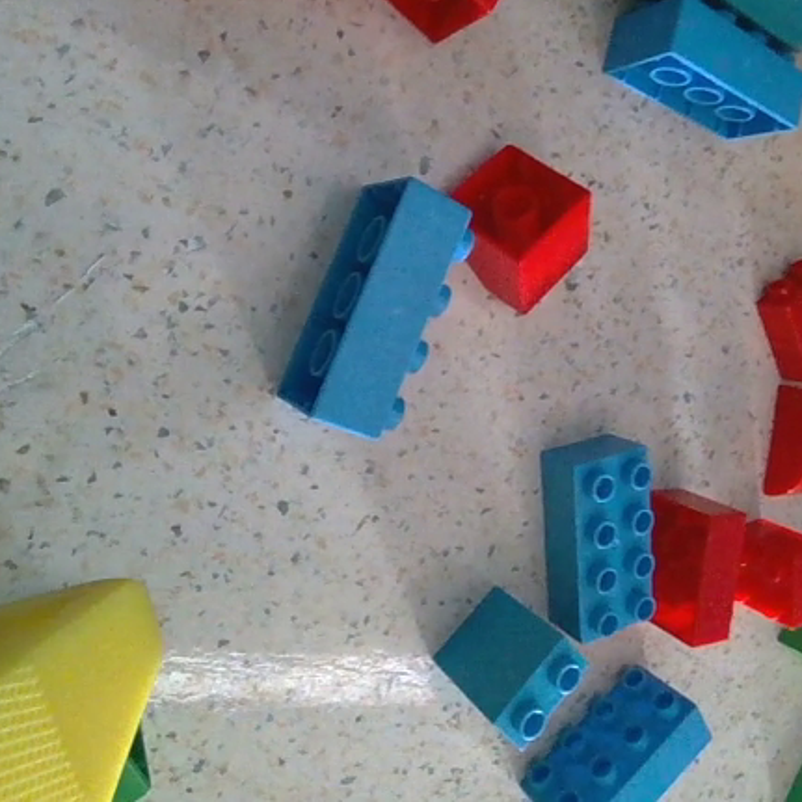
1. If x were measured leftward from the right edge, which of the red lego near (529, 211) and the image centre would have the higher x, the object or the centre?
the centre
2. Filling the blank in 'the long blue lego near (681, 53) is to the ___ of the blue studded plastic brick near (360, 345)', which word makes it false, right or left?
left
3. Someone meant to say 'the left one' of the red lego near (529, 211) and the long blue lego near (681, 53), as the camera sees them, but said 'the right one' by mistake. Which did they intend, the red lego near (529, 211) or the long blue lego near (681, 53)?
the red lego
